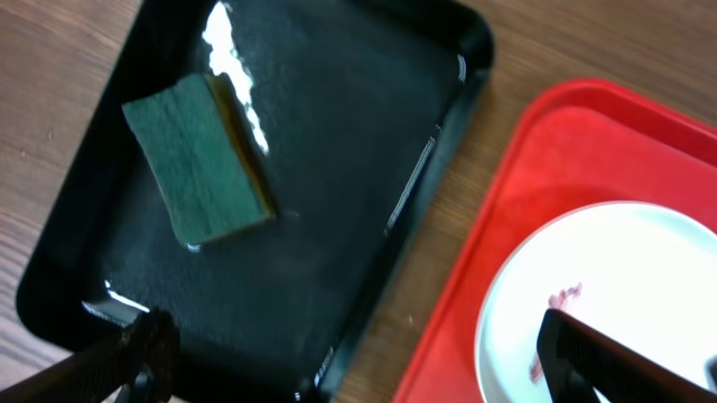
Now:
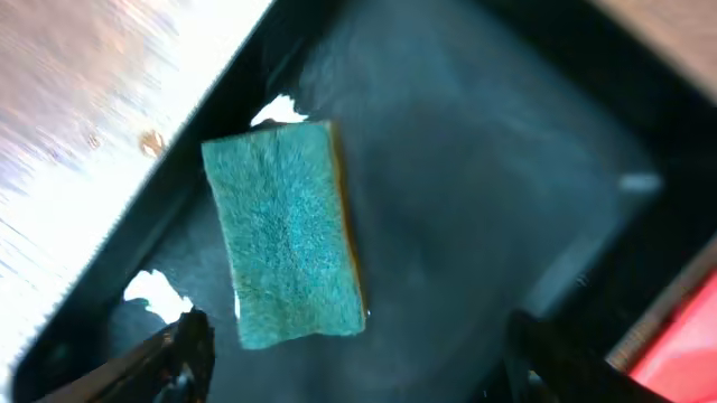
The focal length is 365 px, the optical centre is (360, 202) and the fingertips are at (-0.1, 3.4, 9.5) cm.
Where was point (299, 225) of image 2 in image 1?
[204, 151]
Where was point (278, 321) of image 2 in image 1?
[201, 221]
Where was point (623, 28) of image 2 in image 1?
out of view
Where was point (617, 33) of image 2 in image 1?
out of view
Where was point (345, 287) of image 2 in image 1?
[243, 186]
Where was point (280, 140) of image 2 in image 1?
[177, 94]
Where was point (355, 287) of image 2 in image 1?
[252, 185]
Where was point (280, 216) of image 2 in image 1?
[189, 147]
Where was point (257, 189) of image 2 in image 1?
[168, 131]
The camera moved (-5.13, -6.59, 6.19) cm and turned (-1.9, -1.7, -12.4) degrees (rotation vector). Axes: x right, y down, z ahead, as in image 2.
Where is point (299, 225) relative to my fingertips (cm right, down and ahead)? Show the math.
In image 1: (204, 151)
Lens distortion: small
Corrected for the turn = (204, 151) rotated by (1.9, 1.7, 12.4) degrees = (231, 108)
Parallax in y = 108 − 225 = -117 px
Pixels from centre = 108 − 202 = -94 px
Depth = (focal length × move down − pixels from centre × move ahead) ÷ parallax = (365 × (-6.59) − (-94) × 6.19) ÷ (-117) = (-2405.35 − (-581.86)) ÷ (-117) = -1823.49 ÷ (-117) = 15.6 cm
Right of the camera = (x − centre x) × depth ÷ focal length = (299 − 360) × 15.6 ÷ 365 = -2.6 cm
Down from the camera = (y − centre y) × depth ÷ focal length = (225 − 202) × 15.6 ÷ 365 = 1.0 cm
Offset = (right, down, depth) − fingertips = (-2.6, 1.0, 15.6) − (-0.1, 3.4, 9.5) = (-2.5, -2.4, 6.1) cm
If I closed now, would that point be between the fingertips? no
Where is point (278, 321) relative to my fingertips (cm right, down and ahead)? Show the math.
In image 1: (201, 221)
Lens distortion: small
Corrected for the turn = (201, 221) rotated by (1.9, 1.7, 12.4) degrees = (215, 176)
Parallax in y = 176 − 321 = -145 px
Pixels from centre = 176 − 202 = -26 px
Depth = (focal length × move down − pixels from centre × move ahead) ÷ parallax = (365 × (-6.59) − (-26) × 6.19) ÷ (-145) = (-2405.35 − (-160.94)) ÷ (-145) = -2244.41 ÷ (-145) = 15.5 cm
Right of the camera = (x − centre x) × depth ÷ focal length = (278 − 360) × 15.5 ÷ 365 = -3.5 cm
Down from the camera = (y − centre y) × depth ÷ focal length = (321 − 202) × 15.5 ÷ 365 = 5.1 cm
Offset = (right, down, depth) − fingertips = (-3.5, 5.1, 15.5) − (-0.1, 3.4, 9.5) = (-3.4, 1.7, 6.0) cm
If I closed now, would that point be between the fingertips? no
